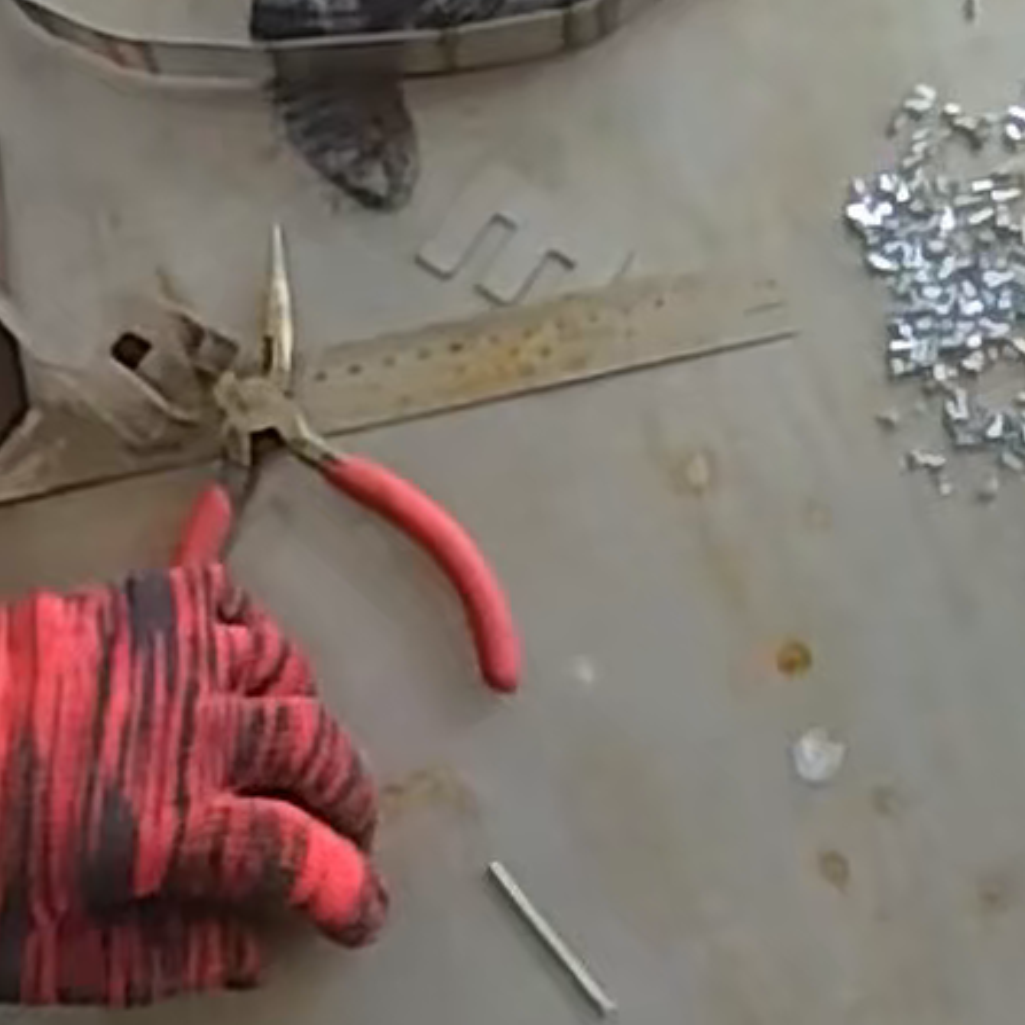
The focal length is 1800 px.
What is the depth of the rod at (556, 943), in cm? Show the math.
Edges: (486, 865), (609, 1019)
Real size ≈ 5.4 cm
Size in pixels = √((609 - 486)² + (1019 - 865)²) = 197 px
Depth = focal length × real size / size in pixels = 1800 × 5.4 / 197 = 49.3 cm
